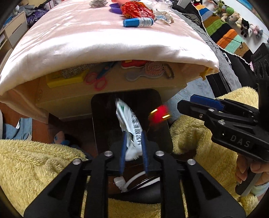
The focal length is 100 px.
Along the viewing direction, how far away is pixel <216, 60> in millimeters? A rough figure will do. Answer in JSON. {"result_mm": 190}
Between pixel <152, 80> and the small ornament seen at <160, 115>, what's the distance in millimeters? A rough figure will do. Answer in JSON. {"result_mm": 141}
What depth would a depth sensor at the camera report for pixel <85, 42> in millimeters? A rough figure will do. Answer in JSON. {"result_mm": 109}
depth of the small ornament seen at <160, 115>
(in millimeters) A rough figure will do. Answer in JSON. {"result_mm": 203}
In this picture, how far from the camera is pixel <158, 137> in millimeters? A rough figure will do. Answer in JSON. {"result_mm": 262}
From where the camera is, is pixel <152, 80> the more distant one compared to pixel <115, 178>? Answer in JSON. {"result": false}
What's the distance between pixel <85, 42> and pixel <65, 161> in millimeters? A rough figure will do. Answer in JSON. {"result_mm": 254}
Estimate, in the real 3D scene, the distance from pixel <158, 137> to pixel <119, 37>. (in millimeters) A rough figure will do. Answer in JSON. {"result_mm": 243}
